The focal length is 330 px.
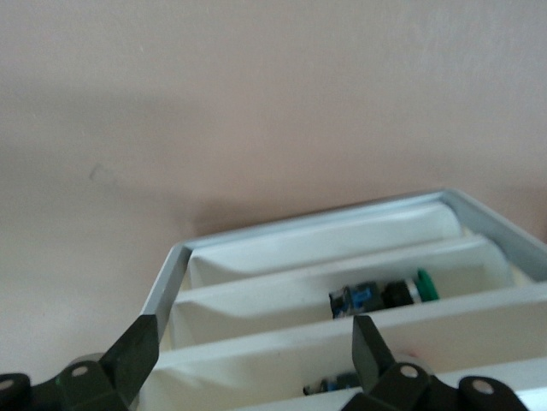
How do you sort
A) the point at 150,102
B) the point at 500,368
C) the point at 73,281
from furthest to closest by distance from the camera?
the point at 73,281
the point at 150,102
the point at 500,368

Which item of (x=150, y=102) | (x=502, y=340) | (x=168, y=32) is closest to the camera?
(x=502, y=340)

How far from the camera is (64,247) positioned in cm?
35.4

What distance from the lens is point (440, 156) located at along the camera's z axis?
0.311 meters

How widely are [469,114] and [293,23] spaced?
175 millimetres

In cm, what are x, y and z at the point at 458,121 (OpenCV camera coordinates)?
(16.5, -8.0, 29.8)

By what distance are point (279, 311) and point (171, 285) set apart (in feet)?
0.303

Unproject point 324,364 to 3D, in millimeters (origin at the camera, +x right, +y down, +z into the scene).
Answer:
(30, 96, 205)

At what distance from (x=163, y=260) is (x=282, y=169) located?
0.540 ft

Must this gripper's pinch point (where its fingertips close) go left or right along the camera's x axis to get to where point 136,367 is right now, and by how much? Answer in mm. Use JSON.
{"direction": "left", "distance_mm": 44}

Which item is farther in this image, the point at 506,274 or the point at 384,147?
the point at 384,147

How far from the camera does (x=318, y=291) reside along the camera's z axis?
0.864ft

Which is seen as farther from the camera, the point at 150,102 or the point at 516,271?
the point at 150,102

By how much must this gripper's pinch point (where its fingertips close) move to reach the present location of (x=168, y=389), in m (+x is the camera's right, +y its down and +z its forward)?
(-0.056, 0.048, 0.037)

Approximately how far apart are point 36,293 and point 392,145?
42.2 centimetres

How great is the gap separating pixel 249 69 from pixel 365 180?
147 mm

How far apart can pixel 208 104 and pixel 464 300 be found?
0.806ft

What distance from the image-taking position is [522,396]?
0.149 m

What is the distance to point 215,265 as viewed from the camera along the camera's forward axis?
1.055 feet

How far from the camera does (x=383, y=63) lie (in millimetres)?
279

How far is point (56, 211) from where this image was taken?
33.6 cm

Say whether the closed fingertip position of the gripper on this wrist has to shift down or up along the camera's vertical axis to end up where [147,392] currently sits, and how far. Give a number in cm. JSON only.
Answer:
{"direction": "down", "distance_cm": 4.5}

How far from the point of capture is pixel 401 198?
0.321 metres

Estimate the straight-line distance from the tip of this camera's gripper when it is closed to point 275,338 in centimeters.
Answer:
3.7

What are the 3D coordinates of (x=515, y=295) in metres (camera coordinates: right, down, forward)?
(0.137, 0.050, 0.188)

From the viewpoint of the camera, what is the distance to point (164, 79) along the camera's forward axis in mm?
284
